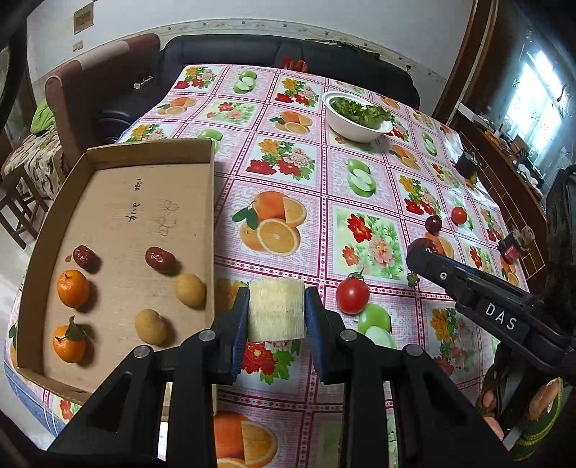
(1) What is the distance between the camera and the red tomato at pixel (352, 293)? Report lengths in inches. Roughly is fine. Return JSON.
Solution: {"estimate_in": 7}
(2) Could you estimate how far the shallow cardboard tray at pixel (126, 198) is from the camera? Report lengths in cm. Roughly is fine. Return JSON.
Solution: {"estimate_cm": 22}
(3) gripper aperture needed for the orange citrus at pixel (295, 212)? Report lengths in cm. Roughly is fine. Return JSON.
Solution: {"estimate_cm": 3}
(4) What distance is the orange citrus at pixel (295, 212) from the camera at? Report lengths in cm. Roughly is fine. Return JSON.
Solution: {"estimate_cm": 26}
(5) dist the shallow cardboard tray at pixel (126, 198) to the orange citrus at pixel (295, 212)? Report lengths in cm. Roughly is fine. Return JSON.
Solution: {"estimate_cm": 21}
